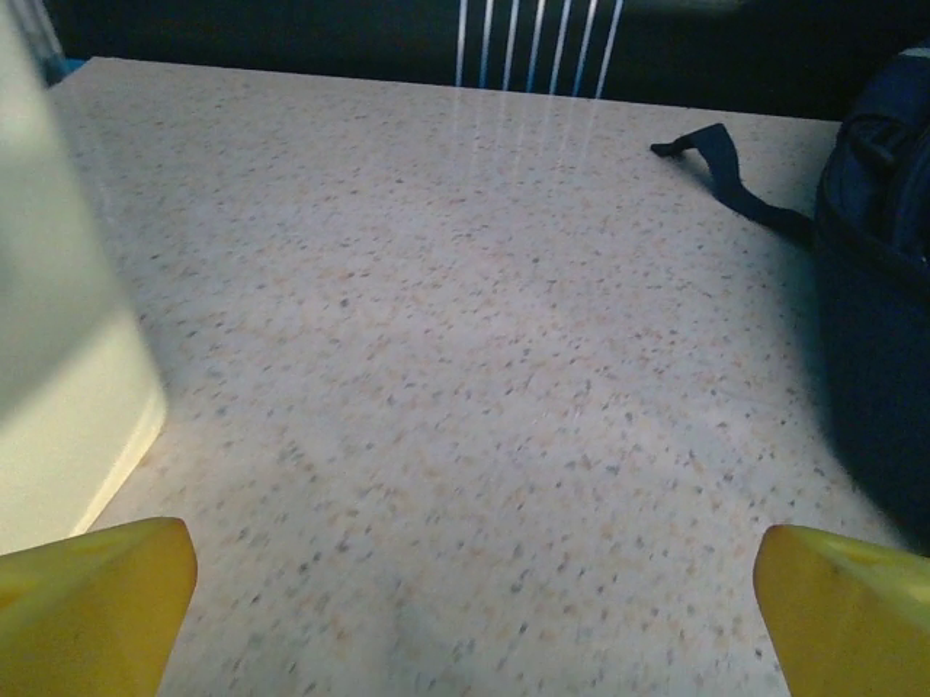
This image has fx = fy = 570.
vertical aim offset for the knife block seen at column 58, row 363, gripper frame:
0.4 cm up
left or right from the jaws to the knife block seen at column 58, row 363:
left
the knife block seen at column 58, row 363 ahead of fingertips along the gripper's pointing direction:
5.7 cm
